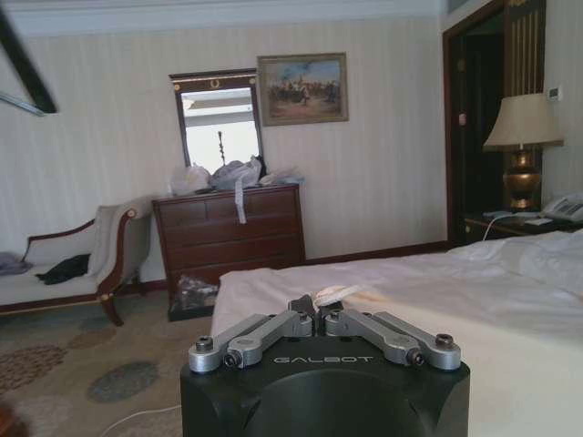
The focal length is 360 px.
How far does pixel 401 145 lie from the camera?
11.595ft

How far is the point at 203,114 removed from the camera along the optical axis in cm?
318.1

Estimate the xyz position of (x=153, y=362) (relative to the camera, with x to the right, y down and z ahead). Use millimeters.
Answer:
(-823, 819, 2098)

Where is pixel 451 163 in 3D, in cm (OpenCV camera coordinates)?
(154.7, -59.1, 350.4)

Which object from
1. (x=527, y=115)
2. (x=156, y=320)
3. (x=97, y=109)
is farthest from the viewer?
(x=97, y=109)

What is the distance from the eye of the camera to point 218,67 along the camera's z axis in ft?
10.45

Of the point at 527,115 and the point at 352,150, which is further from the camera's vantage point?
the point at 352,150

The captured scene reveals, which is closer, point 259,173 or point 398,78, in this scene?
point 259,173

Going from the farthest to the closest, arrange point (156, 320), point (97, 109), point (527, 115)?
1. point (97, 109)
2. point (156, 320)
3. point (527, 115)

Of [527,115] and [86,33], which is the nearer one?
[527,115]

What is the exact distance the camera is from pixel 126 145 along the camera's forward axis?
10.429ft

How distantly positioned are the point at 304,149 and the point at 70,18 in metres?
2.25

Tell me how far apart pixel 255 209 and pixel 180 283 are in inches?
33.44

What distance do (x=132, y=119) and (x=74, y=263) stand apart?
1324mm

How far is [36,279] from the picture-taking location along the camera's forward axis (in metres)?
2.62

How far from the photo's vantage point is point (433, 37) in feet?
11.19

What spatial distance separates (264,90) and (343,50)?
83.3 cm

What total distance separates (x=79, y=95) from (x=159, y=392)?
2.61 meters

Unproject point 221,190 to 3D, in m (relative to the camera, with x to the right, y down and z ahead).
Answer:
(-0.587, -0.270, 2.941)

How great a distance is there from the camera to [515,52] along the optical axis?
8.265ft

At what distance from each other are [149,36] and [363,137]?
6.889 feet

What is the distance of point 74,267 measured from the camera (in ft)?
8.79

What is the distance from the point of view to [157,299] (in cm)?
313.3
